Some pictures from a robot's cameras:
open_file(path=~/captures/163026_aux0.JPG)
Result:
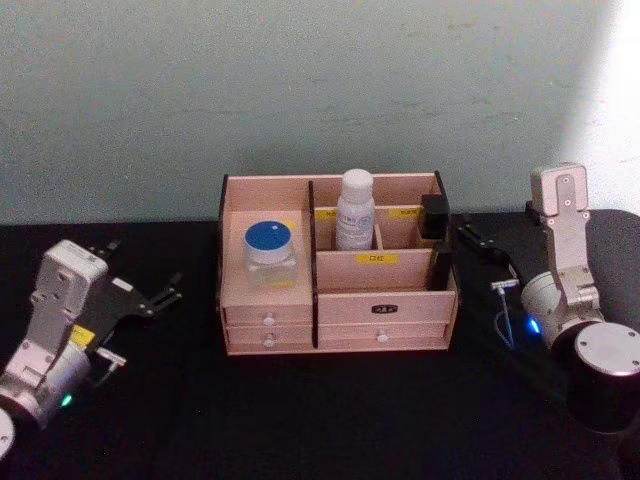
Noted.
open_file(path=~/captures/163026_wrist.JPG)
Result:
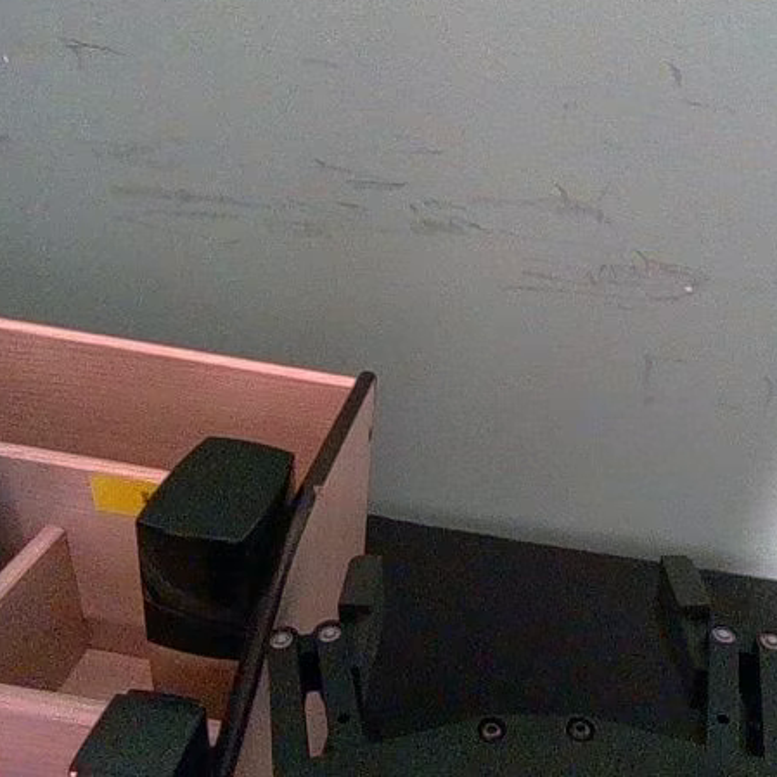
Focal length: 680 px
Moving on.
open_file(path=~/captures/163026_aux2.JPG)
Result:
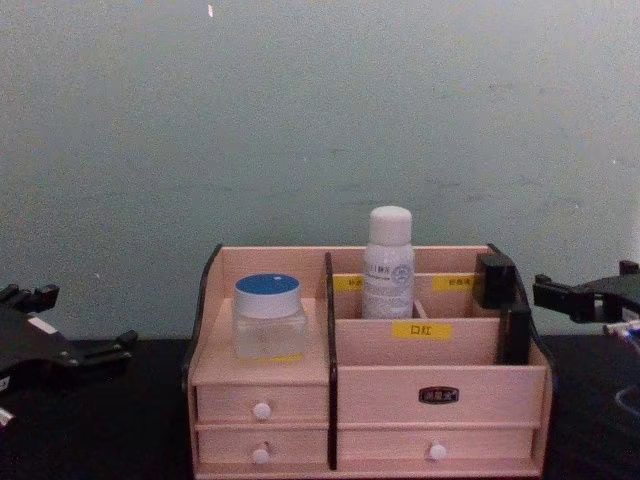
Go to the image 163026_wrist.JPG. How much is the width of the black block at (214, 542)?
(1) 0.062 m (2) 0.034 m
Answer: (2)
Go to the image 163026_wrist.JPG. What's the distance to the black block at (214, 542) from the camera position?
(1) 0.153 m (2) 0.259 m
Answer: (1)
